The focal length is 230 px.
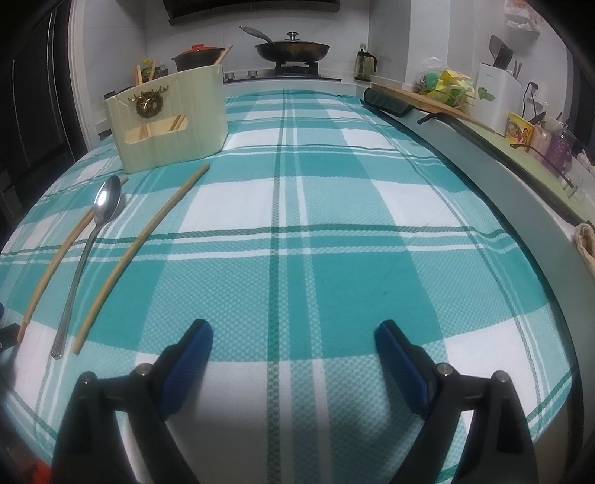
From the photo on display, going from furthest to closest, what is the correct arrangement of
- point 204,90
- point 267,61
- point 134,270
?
point 267,61, point 204,90, point 134,270

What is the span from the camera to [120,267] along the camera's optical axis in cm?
14.0

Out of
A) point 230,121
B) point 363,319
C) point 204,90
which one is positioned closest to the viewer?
point 363,319

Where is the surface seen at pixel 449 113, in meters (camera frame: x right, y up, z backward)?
(0.297, 0.273, -0.292)

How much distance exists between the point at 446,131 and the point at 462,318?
0.960ft

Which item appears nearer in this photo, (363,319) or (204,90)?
(363,319)

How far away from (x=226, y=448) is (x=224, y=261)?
11.4 centimetres

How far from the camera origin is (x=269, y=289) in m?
0.134

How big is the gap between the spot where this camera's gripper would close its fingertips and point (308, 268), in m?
0.035

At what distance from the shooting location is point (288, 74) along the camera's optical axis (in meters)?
0.727

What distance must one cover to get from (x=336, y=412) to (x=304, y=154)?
0.266 m

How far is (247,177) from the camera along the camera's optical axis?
22.4 cm

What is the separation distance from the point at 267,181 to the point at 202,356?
6.86 inches

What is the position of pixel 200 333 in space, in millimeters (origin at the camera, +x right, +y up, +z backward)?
(-44, -36, -98)

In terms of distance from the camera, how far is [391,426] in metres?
0.079

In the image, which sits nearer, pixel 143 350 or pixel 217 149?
pixel 143 350

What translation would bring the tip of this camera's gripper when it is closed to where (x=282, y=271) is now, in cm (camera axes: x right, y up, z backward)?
(-0.8, 2.7, -1.4)

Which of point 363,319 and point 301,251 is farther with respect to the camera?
point 301,251

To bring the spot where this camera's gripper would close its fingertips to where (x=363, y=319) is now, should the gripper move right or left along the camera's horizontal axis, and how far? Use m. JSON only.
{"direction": "right", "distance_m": 0.038}

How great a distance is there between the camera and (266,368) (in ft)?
0.335

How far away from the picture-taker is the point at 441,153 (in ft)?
0.919

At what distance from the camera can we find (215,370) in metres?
0.100

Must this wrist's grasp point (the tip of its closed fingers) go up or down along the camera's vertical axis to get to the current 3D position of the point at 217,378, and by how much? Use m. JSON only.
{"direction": "down", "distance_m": 0.023}

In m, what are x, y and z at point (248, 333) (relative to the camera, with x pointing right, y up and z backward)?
(-0.024, -0.040, -0.115)

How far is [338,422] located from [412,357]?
1.75 inches

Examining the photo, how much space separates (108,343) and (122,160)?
0.891ft

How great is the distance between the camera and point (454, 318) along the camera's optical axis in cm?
11.5
